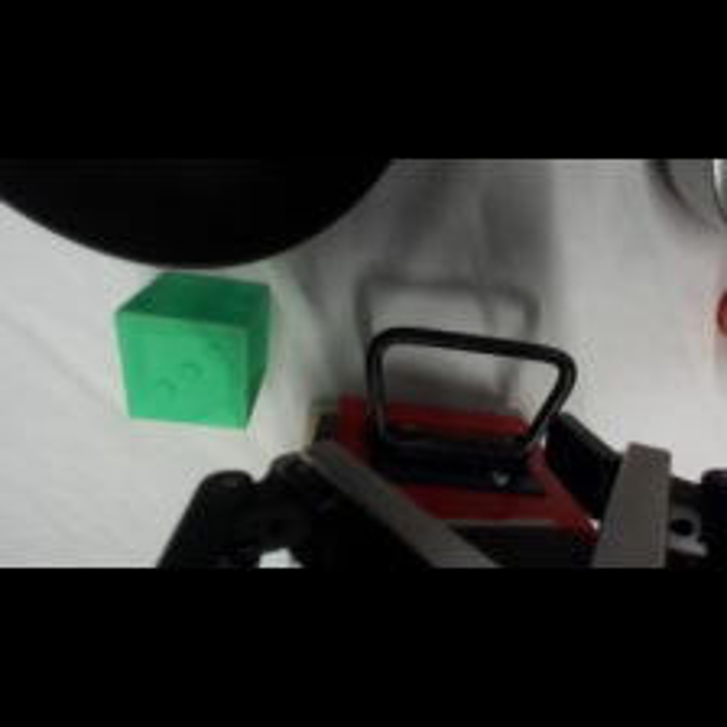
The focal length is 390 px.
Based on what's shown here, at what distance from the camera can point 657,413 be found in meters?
0.26

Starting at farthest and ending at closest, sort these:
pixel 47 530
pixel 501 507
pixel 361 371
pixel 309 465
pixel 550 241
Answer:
1. pixel 47 530
2. pixel 361 371
3. pixel 550 241
4. pixel 501 507
5. pixel 309 465

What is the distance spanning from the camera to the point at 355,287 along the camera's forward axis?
0.697ft

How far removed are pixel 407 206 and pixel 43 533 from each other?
0.35 m

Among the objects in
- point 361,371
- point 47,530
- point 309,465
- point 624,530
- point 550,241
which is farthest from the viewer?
point 47,530

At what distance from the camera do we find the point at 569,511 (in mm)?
180

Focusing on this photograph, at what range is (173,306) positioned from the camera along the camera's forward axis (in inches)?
6.77

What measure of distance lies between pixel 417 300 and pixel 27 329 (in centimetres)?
21.7

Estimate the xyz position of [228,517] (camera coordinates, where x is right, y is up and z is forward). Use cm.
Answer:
(-3.0, -3.4, 8.8)

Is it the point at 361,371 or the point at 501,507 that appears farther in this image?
the point at 361,371

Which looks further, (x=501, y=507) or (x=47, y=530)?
(x=47, y=530)

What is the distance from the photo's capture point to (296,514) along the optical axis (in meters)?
0.10

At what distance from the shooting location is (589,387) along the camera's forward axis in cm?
24.9

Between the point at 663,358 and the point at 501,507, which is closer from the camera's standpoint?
the point at 501,507

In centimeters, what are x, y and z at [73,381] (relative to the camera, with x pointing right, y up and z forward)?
(-17.4, -0.8, 23.5)

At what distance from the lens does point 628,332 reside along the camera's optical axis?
0.23m

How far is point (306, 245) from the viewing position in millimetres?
201

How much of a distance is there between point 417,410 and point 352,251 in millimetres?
103

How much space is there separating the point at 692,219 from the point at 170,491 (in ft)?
1.18

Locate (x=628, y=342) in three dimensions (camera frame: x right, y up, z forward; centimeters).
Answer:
(15.7, 1.6, 23.4)

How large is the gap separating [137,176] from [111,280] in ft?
0.22

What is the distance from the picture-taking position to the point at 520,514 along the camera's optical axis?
0.18 metres

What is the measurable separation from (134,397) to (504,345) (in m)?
0.17
